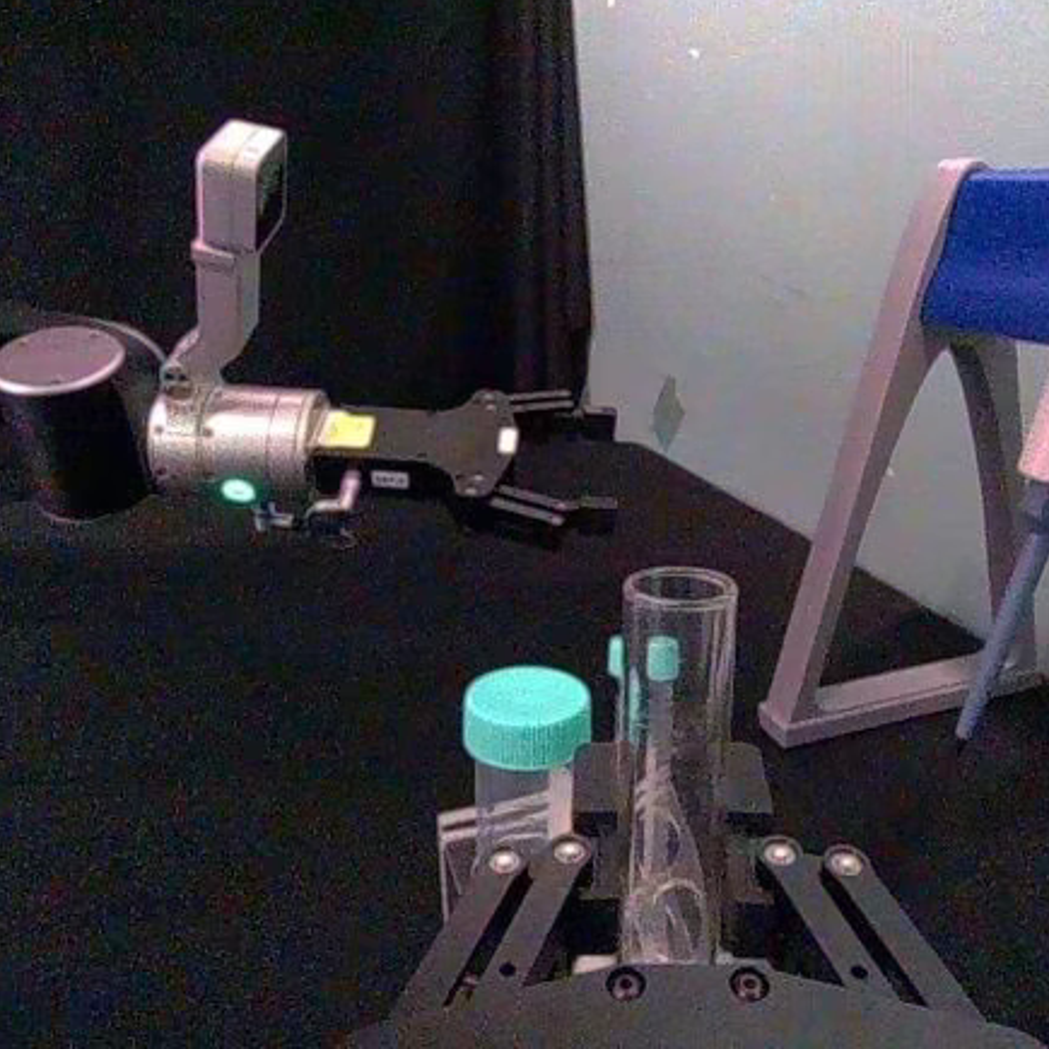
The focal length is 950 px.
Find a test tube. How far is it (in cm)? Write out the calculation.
Pixel: (659, 637)
Edge pixels: (631, 764), (720, 768)
Size in pixels = sqrt((720 - 631)**2 + (768 - 764)**2) = 89 px
True size ~ 1.3 cm
Distance from the camera = focal length * true size / size in pixels = 950 * 1.3 / 89 = 13.9 cm
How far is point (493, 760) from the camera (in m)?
0.25
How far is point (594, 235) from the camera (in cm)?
105.4
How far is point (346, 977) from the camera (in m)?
0.32
